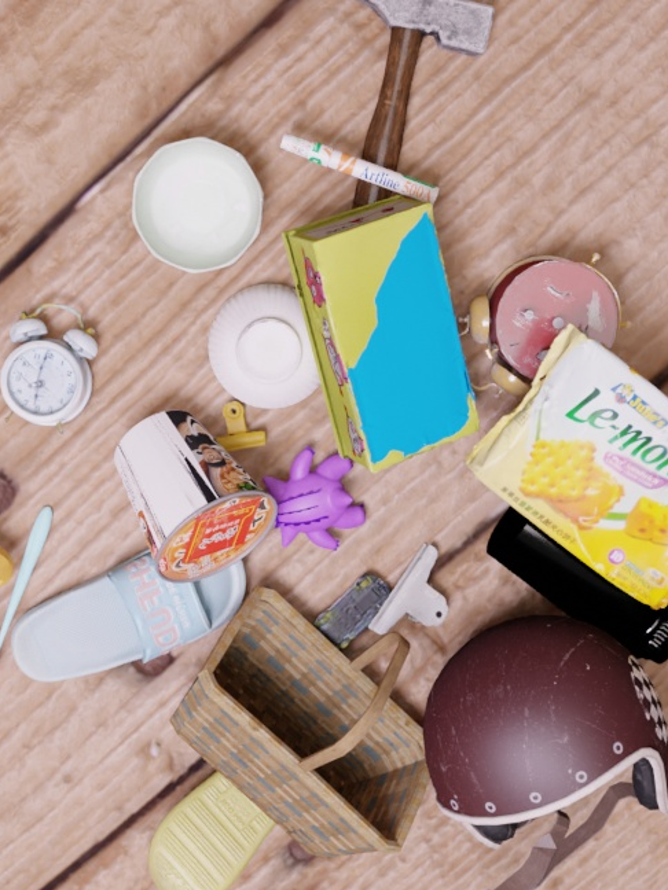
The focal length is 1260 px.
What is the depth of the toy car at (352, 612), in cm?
123.5
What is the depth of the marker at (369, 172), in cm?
112.3
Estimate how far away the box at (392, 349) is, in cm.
112.8
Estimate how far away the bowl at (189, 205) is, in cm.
114.0
